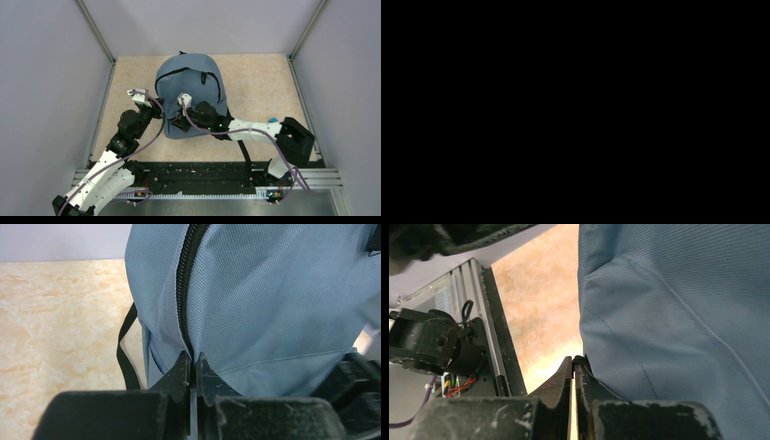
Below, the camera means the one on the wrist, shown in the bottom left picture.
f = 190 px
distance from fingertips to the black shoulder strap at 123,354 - 30.5 cm
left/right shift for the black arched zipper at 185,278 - 0.5 cm left
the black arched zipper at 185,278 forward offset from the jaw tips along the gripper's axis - 1.1 cm
